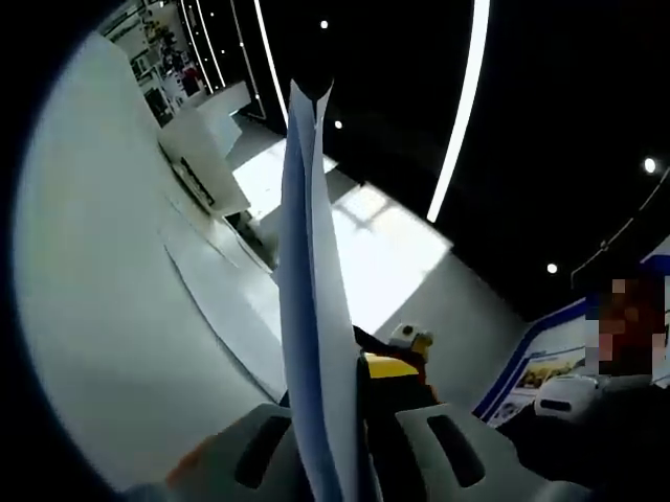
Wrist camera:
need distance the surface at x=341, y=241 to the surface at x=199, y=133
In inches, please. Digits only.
100.9
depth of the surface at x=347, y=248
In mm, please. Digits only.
2915
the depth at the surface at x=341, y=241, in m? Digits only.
2.978
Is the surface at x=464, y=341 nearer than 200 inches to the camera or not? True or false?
True
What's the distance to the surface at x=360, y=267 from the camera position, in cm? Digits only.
277.6
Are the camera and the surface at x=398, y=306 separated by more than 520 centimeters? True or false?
False
